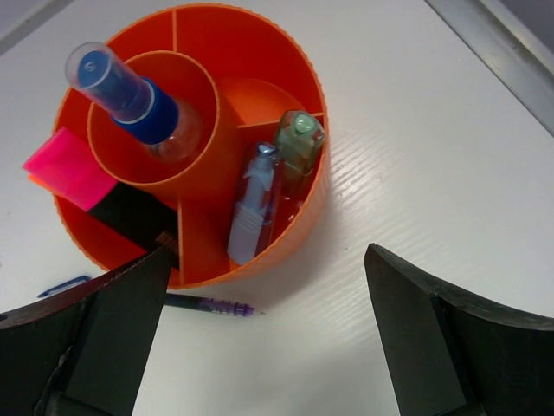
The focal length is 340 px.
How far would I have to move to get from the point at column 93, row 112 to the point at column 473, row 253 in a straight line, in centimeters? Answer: Around 23.2 cm.
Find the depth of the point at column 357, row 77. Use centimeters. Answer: Around 25.6 cm.
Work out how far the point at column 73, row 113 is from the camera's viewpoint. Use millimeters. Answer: Around 186 mm.
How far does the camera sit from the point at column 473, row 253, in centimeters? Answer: Around 22.1 cm.
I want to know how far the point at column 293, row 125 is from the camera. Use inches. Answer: Around 6.1 in.
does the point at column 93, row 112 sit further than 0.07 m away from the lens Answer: Yes.
